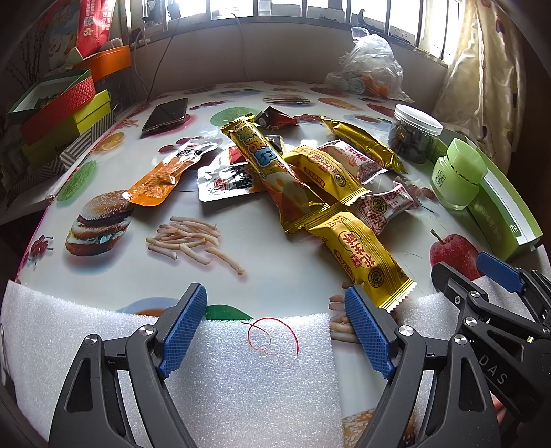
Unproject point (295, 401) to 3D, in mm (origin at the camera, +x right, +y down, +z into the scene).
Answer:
(11, 81, 77)

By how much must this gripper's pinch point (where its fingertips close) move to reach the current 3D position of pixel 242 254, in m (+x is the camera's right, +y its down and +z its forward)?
(-0.020, -0.020, 0.007)

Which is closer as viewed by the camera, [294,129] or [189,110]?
[294,129]

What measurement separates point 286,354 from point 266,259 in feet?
0.201

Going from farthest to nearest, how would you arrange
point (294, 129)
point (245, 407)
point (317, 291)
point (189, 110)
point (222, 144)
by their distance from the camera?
point (189, 110)
point (294, 129)
point (222, 144)
point (317, 291)
point (245, 407)

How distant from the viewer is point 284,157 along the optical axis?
0.577ft

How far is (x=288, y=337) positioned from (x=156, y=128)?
33.7 centimetres

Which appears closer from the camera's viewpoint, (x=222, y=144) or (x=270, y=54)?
(x=222, y=144)

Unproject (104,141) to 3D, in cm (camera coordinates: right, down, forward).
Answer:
(-32.1, -17.0, 27.7)

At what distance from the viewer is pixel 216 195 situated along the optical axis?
164 millimetres

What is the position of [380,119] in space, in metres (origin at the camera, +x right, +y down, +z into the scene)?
(0.196, -0.207, 0.316)

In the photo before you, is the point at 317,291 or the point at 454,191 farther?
the point at 454,191

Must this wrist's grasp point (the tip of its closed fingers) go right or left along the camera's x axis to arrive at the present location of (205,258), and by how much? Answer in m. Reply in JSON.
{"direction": "left", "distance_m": 0.045}

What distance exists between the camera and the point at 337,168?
16.0cm

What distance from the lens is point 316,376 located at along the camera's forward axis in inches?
3.36

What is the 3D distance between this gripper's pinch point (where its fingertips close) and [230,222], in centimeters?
5.8

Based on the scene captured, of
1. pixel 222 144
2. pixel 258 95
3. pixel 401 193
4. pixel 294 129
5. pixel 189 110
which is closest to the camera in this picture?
pixel 401 193

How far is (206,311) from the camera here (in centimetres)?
11.3

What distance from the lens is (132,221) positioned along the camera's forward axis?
0.155 metres

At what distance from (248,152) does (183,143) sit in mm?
130

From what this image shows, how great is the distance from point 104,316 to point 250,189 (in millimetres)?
148

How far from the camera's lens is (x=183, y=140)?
243 mm

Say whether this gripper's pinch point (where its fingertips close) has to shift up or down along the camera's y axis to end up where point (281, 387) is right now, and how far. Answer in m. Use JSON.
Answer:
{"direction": "down", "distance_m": 0.040}

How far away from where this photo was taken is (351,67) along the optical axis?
39.7cm

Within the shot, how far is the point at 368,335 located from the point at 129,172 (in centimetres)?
27.2

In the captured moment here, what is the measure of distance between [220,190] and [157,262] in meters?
0.076

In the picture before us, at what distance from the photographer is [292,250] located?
0.459 feet
